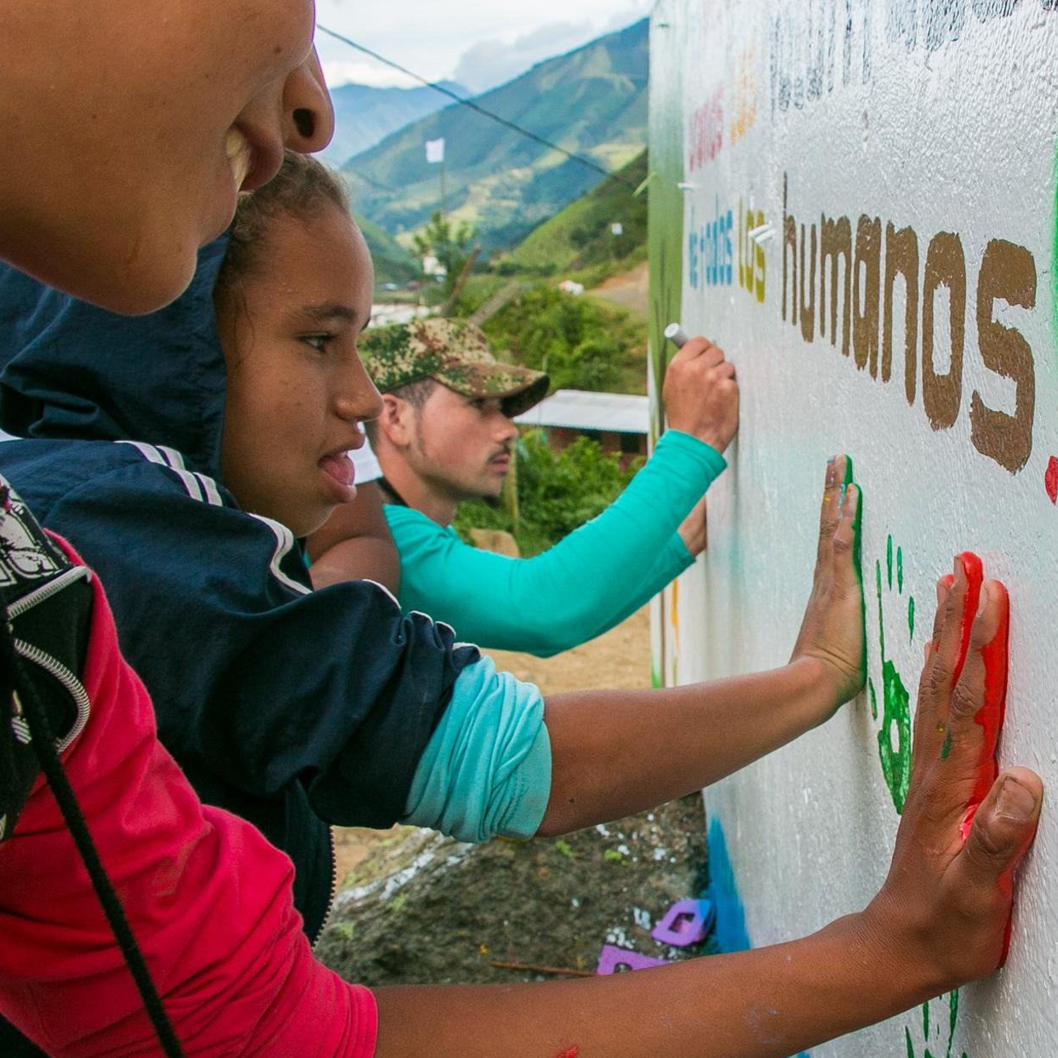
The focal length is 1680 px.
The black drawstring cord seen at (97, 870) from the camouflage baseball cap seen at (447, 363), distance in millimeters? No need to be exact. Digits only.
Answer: 1271
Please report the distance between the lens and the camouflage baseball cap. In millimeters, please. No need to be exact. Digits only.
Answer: 2019
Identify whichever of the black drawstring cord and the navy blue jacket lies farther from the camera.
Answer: navy blue jacket
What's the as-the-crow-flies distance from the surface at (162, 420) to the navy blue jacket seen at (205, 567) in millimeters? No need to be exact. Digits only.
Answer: 140
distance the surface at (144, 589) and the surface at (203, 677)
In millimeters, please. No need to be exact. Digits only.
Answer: 59
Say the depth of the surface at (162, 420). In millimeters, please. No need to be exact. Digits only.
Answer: 1038
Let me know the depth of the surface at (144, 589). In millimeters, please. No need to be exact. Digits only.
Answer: 938
